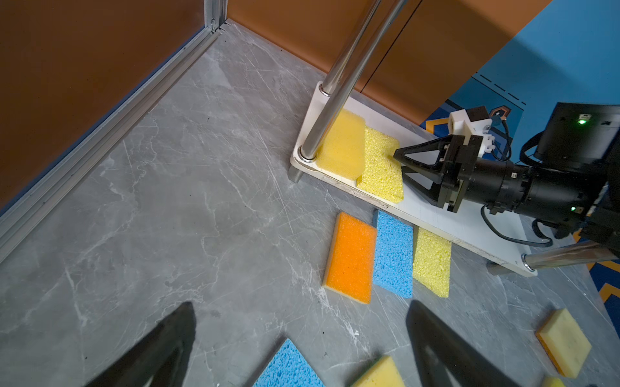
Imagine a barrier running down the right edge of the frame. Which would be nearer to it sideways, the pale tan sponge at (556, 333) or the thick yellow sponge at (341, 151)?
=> the pale tan sponge
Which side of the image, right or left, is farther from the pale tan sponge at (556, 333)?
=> left
